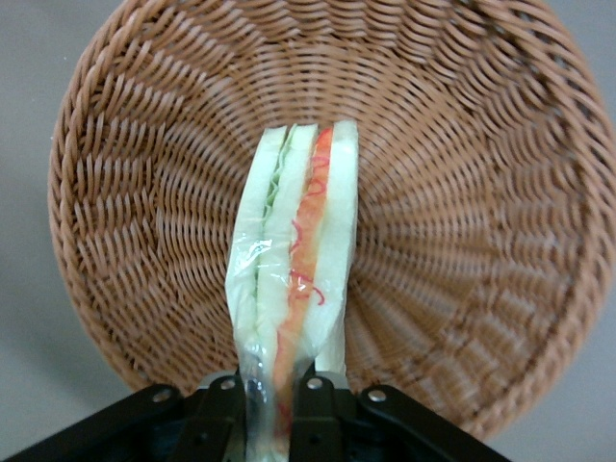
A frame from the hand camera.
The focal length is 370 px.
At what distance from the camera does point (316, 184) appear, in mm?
162mm
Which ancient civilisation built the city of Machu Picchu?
The Inca civilisation
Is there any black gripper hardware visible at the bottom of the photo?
Yes, black gripper parts are visible at the bottom.
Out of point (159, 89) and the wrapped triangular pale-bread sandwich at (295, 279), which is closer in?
the wrapped triangular pale-bread sandwich at (295, 279)
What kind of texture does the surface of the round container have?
A woven wicker texture
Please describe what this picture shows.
A black gripper is positioned at a sandwich in clear plastic wrapping, above a round brown wicker basket on a grey surface.
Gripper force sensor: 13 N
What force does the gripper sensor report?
The gripper sensor reports a force of 13 N.
